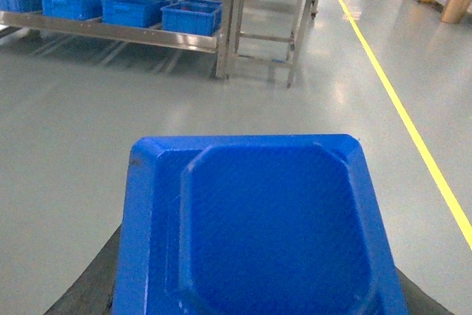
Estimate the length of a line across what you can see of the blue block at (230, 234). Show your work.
Actual size ≈ 4.9 cm
Opposite edges: (122, 234), (385, 234)
Size in pixels = 385 - 122 = 263 px
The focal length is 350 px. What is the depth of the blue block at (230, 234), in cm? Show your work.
Depth = focal length * actual size / size in pixels = 350 * 4.9 / 263 = 6.5 cm
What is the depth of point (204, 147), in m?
0.07
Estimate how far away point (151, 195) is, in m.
0.06
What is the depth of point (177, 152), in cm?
6.6
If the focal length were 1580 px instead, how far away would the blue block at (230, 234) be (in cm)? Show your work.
Depth = focal length * actual size / size in pixels = 1580 * 4.9 / 263 = 29.4 cm
